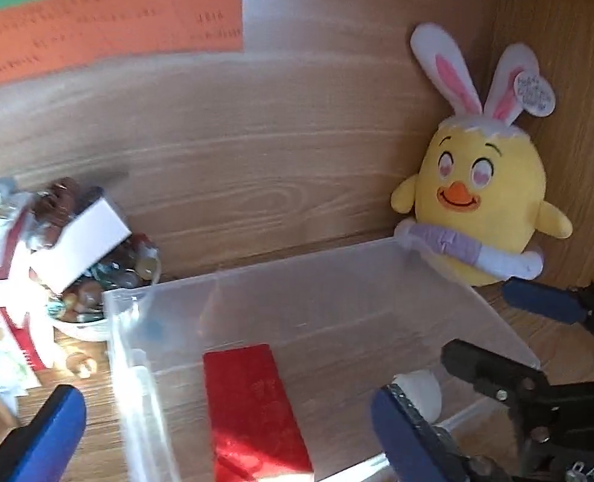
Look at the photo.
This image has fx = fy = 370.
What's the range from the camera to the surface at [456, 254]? about 32.5 cm
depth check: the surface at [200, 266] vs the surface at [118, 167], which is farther the surface at [200, 266]
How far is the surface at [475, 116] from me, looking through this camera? about 34.8 cm
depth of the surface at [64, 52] about 21.3 cm
